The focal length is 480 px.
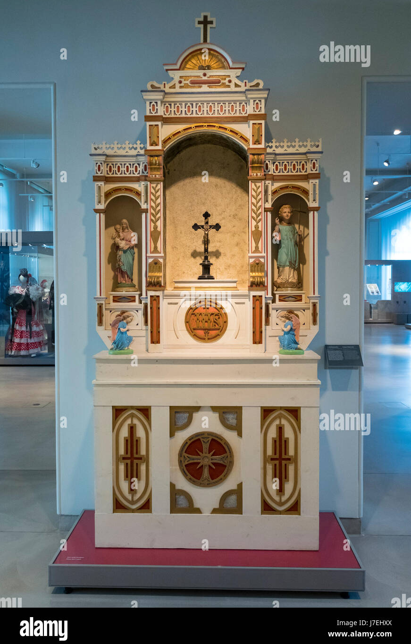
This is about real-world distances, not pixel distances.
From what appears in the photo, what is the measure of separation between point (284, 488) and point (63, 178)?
2.72 meters

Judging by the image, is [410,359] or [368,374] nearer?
[368,374]

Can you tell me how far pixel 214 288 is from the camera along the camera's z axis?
3451mm

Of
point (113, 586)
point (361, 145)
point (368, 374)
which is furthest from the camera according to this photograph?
point (368, 374)

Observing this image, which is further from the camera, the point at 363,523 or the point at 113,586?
the point at 363,523

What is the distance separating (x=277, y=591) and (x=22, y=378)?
332 inches

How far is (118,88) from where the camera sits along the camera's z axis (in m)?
3.62

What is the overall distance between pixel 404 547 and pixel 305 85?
343 cm

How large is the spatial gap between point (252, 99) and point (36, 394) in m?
7.01

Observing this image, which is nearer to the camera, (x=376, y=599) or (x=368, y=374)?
(x=376, y=599)

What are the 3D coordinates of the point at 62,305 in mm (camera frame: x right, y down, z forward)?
(-1097, -129, 3717)

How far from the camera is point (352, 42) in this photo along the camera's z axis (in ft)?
11.7

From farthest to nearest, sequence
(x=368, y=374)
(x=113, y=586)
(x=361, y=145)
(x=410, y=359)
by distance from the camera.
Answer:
1. (x=410, y=359)
2. (x=368, y=374)
3. (x=361, y=145)
4. (x=113, y=586)

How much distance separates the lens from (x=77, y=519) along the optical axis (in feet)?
12.0

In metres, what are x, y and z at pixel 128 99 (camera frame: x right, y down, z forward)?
(-0.58, -1.66, 3.62)

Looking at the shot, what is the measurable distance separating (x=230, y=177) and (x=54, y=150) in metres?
1.35

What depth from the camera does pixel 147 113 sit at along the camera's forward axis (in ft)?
10.6

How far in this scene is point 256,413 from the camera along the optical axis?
10.0 ft

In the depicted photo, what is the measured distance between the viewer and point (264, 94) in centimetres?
317

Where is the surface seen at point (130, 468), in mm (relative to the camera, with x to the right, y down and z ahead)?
(-480, 937, 3098)

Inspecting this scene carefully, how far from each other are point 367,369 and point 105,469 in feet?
28.0

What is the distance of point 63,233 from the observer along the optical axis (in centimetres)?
369

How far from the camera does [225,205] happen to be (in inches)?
143
